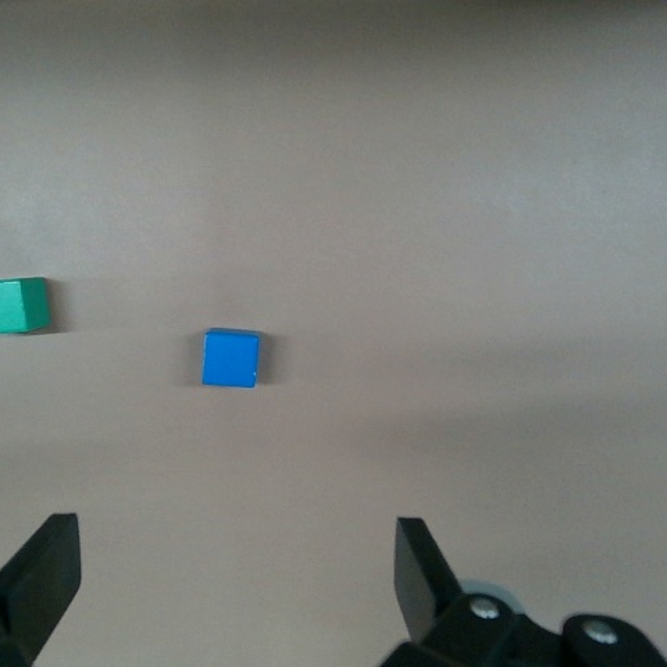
The gripper is over the blue block seen at column 229, row 348 and must go to the green cube seen at column 7, row 306. Which way across the image should it move, right or left?
Answer:
left
To line the green cube seen at column 7, row 306 up vertically with the blue block seen at column 229, row 348 in the picture, must the green cube seen at column 7, row 306 slide to the right?
Answer:
yes
